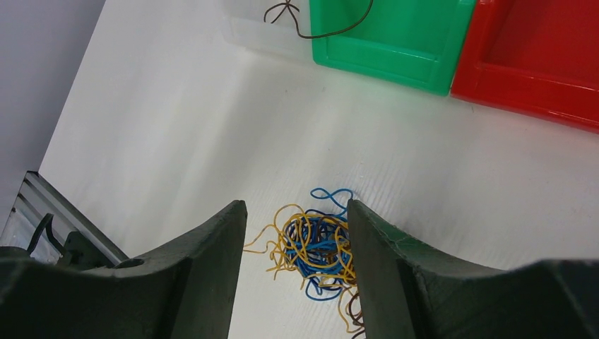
> From the camera, how far is pixel <351, 80>?
[a] 147 millimetres [b] 292 millimetres [c] 580 millimetres
b
> I need to know which is nearer the camera, pixel <282, 293> or pixel <87, 69>.
[a] pixel <87, 69> [b] pixel <282, 293>
b
> distance from pixel <373, 24> to pixel <87, 69>?
[a] 120 millimetres [b] 1003 millimetres [c] 243 millimetres [d] 494 millimetres
d
> Estimate the distance between the camera and pixel <496, 258>.
[a] 104 millimetres [b] 218 millimetres
b
> Checking: how far is pixel <498, 62> from my camera right now?
[a] 233 millimetres [b] 422 millimetres [c] 129 millimetres [d] 762 millimetres
a
> Report the depth value at pixel <373, 24>.
[a] 289 millimetres [b] 154 millimetres
a
